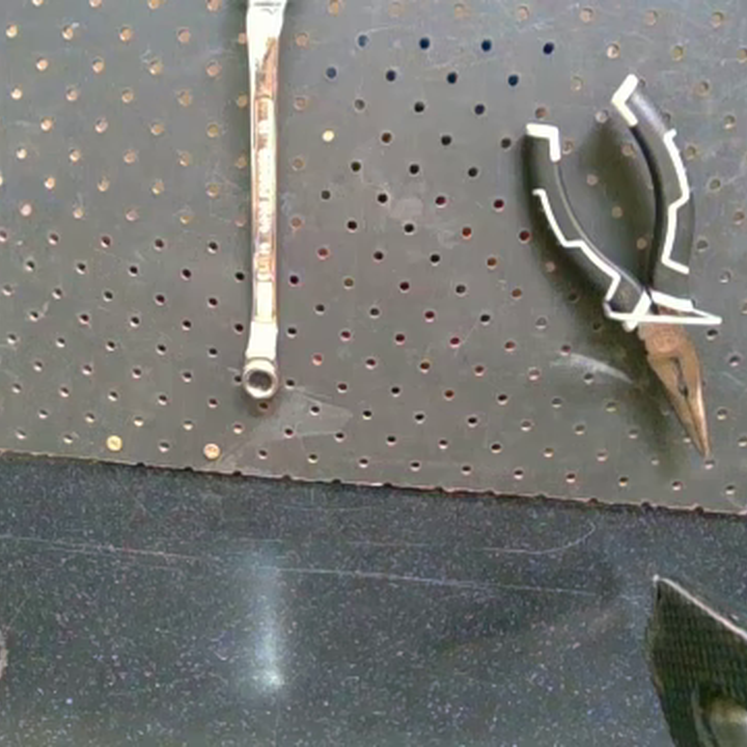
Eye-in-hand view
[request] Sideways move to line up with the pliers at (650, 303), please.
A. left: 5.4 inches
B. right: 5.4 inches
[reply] B
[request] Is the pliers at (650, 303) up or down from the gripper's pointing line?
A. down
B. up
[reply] A
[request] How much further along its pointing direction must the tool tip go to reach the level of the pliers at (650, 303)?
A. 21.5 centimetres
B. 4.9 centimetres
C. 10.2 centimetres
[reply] A
